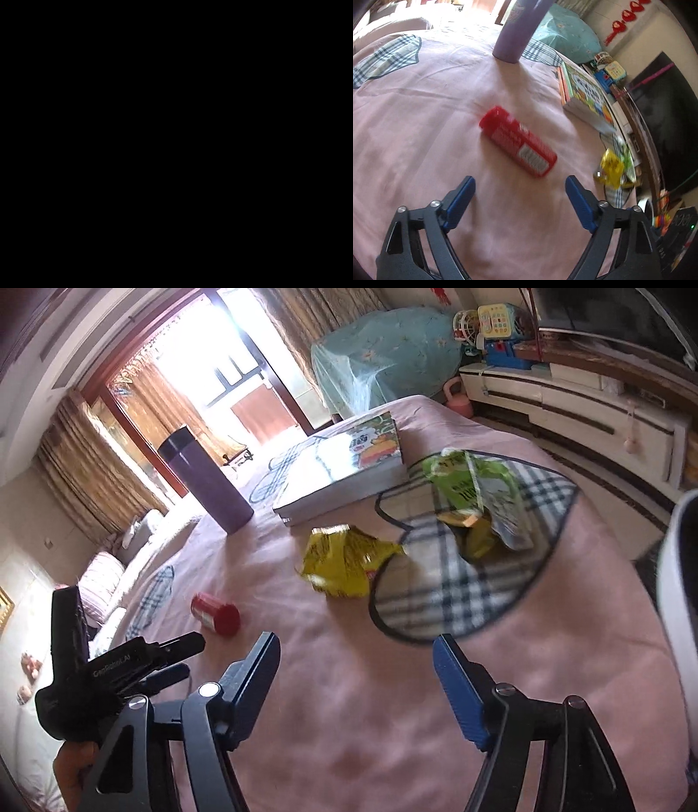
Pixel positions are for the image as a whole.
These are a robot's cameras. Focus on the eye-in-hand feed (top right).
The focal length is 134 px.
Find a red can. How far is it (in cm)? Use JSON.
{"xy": [518, 142], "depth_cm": 13.2}
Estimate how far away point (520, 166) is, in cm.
14.6
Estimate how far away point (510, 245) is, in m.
0.102
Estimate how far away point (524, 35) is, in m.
0.189
